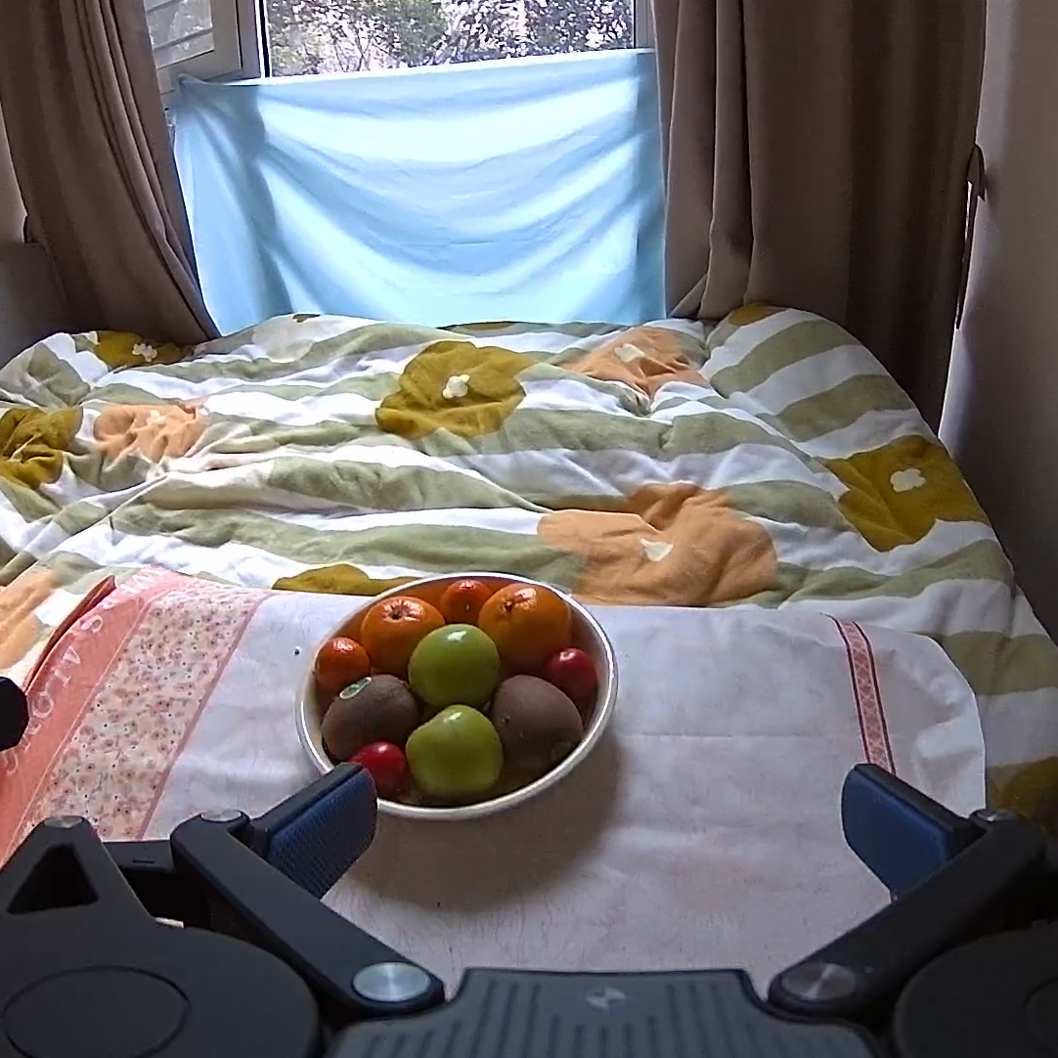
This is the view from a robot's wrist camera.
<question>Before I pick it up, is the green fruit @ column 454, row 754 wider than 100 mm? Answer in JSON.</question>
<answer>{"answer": false}</answer>
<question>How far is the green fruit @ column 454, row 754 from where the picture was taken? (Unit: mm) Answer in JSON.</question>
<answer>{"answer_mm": 381}</answer>
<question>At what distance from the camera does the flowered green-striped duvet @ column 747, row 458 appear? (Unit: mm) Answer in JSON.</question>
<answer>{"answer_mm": 952}</answer>
